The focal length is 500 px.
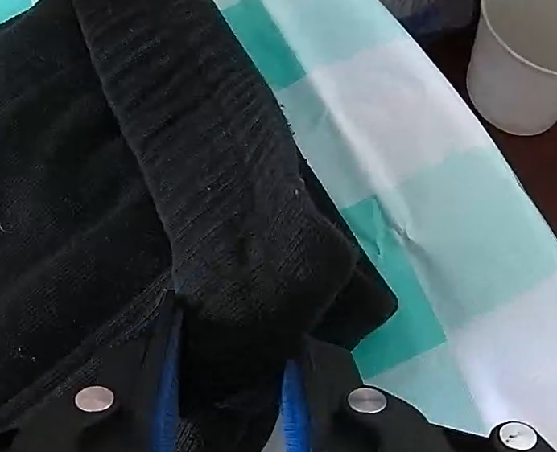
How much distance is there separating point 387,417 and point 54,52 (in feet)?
0.617

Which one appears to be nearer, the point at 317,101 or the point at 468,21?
the point at 317,101

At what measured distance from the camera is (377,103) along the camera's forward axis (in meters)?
0.182

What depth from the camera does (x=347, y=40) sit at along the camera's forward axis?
19.5 cm

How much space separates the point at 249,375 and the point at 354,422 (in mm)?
44

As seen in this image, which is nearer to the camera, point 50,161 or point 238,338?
point 238,338

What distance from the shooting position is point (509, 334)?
0.147 m

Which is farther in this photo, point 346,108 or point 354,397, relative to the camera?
point 346,108

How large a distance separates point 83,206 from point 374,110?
0.363ft

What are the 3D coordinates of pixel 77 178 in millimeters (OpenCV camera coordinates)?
(-70, -16, 162)

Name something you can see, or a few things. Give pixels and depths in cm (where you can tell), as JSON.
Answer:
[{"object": "white bucket", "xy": [535, 53]}, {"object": "teal-and-white checked cloth", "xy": [386, 149], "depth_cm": 17.5}]

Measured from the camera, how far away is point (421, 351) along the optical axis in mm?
150

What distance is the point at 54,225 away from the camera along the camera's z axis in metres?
0.157

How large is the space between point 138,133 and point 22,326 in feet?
0.243

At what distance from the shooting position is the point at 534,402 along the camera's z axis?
0.138 m

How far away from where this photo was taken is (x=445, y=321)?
15.2 centimetres

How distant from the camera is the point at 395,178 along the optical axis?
0.559 ft

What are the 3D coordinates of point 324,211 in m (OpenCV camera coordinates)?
(0.015, -0.005, 0.163)
